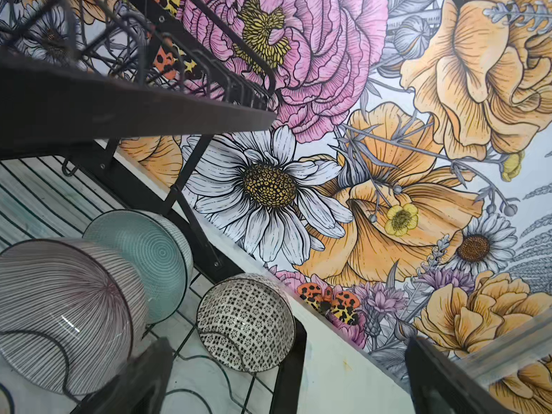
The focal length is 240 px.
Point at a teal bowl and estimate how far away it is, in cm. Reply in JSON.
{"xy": [137, 233], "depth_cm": 24.6}
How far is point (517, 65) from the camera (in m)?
0.35
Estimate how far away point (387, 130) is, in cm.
39.7
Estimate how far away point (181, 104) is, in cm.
9.5
